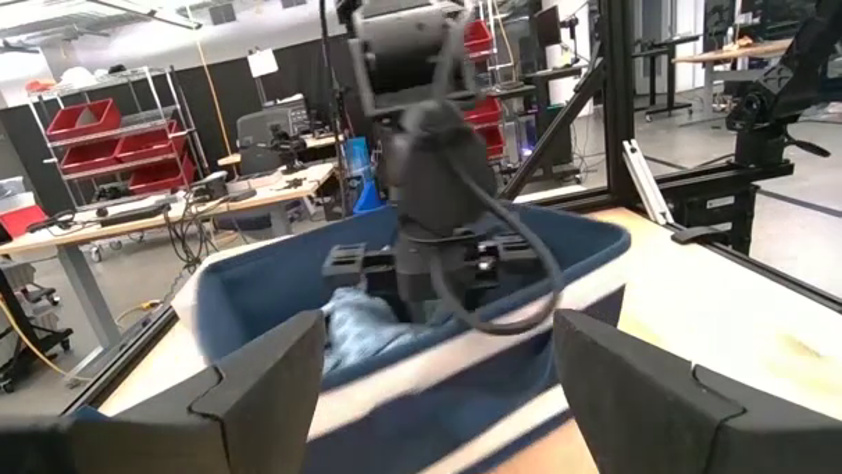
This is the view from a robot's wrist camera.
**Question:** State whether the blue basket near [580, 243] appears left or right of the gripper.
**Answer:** Easy: right.

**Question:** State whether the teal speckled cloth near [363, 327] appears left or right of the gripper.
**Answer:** Easy: left.

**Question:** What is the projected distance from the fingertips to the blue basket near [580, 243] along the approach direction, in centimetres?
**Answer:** About 22 centimetres along the axis.

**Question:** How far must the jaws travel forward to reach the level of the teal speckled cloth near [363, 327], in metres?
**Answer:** 0.17 metres.

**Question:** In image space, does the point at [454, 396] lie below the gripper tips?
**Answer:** Yes.

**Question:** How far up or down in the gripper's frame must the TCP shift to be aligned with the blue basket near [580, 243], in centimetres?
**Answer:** For the arm to point straight at the blue basket near [580, 243], its up/down shift in gripper coordinates is 5 centimetres down.

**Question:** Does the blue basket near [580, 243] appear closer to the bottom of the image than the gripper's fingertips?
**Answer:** No.

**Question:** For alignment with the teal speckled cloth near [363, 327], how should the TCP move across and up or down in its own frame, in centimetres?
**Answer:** The gripper should go 4 centimetres left and 9 centimetres down.

